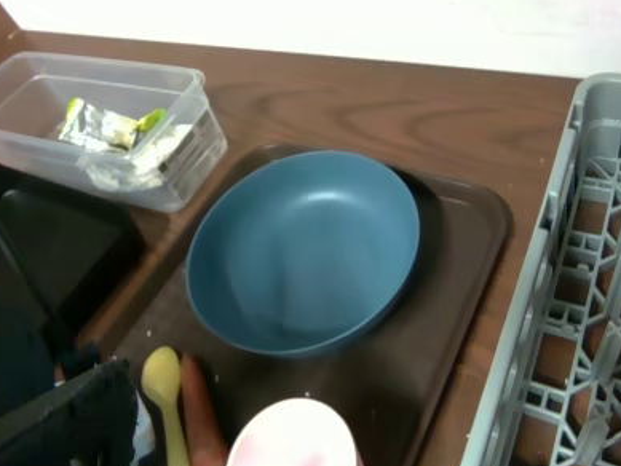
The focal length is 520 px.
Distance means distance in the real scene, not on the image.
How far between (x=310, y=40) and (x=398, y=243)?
0.354m

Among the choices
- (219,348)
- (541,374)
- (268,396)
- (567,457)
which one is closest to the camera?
(567,457)

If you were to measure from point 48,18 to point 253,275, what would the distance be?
718 mm

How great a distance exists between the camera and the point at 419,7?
1.806 ft

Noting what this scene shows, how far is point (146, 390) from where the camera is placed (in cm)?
44.9

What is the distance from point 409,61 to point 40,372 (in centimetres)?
51.8

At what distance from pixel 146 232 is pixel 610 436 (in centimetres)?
46.6

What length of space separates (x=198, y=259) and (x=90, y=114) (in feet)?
0.809

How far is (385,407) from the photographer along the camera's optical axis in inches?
15.04

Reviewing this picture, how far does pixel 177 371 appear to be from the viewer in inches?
17.69

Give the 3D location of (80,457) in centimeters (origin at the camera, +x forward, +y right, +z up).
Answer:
(9.1, -3.7, -3.6)

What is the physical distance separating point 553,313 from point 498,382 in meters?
0.134

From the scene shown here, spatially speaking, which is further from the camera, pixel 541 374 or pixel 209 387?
pixel 209 387

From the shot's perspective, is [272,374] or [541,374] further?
[272,374]

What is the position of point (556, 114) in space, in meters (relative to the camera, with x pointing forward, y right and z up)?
(0.501, 0.253, 0.122)

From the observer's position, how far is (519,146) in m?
0.491

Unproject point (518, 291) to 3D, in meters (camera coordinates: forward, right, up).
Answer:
(0.300, 0.125, -0.035)

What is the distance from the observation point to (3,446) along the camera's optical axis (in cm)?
7.5

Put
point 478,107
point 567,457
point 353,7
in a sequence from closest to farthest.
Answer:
1. point 567,457
2. point 478,107
3. point 353,7

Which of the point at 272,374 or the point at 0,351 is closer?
the point at 0,351

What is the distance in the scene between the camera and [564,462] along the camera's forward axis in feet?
1.042

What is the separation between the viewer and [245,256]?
0.497 metres

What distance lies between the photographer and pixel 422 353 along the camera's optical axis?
1.305 feet
